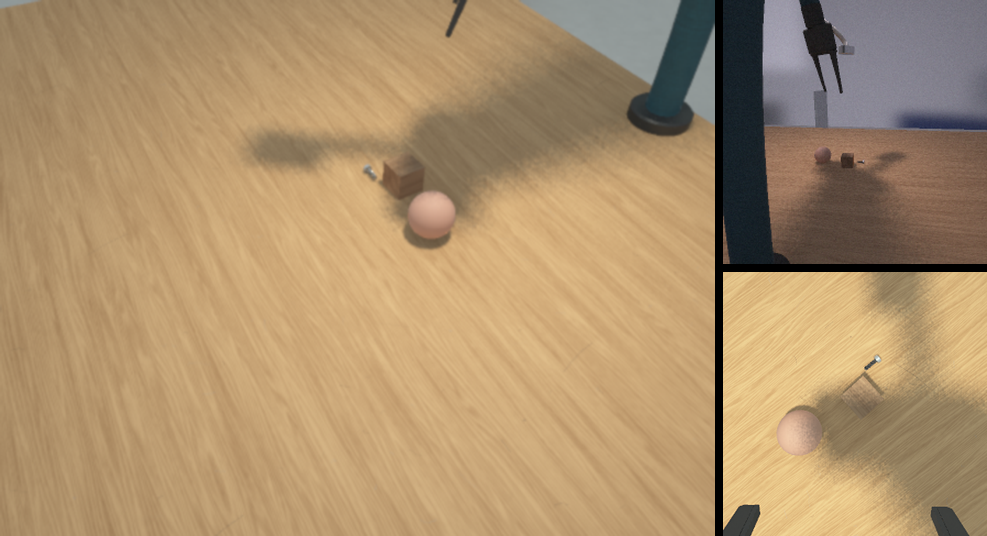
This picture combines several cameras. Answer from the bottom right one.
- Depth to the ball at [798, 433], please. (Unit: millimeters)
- around 293 mm
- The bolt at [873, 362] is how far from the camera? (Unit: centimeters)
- around 33.6 cm
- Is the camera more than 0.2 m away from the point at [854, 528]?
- yes
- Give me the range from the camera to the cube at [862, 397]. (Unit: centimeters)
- around 30.9 cm
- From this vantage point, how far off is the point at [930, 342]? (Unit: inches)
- around 13.5 in
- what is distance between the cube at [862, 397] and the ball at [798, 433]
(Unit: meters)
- around 0.086 m
